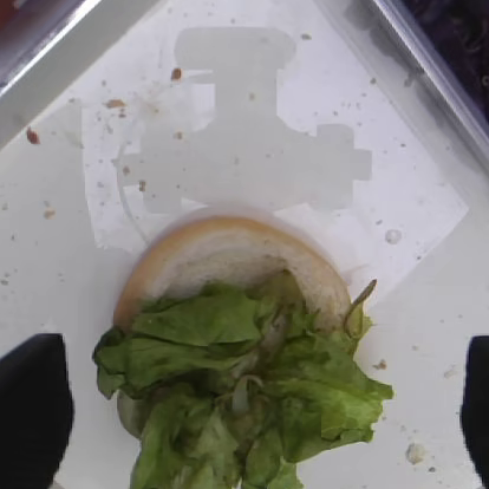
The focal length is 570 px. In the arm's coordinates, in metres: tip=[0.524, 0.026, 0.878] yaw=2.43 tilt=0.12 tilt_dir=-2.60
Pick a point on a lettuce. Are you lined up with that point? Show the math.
Lettuce: at (234, 391)
Where the gripper would land: (256, 252)
Error right in the picture: about -0.007 m
Error up in the picture: about -0.042 m
Picture right, in the arm's axes = (cos(yaw), sin(yaw)) = (cos(2.43), sin(2.43)) = (-0.757, 0.653)
Picture up, in the arm's axes = (-sin(yaw), cos(yaw)) = (-0.653, -0.757)
Move = error right * picture right + error up * picture up = -0.007 * (-0.757, 0.653) + (-0.042) * (-0.653, -0.757) = (0.033, 0.027) m
Target = tip + move = (0.524, 0.026) + (0.033, 0.027) = (0.557, 0.053) m
Distance to move = sqrt(0.033^2 + 0.027^2) = 0.043 m
Lined up (within 0.02 m)? 0.043 >= 0.02, so no
